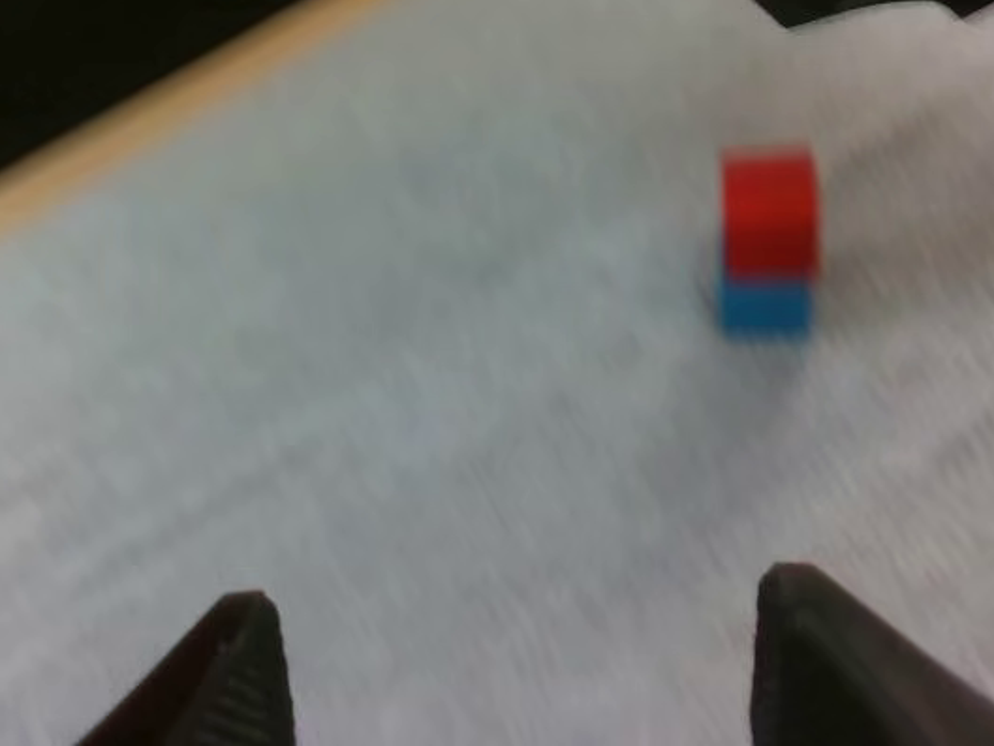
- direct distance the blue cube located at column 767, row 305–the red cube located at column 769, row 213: 4.9 cm.
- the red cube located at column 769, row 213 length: 5.8 cm.
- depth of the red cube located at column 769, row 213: 48.8 cm.
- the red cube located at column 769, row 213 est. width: 3.8 cm.
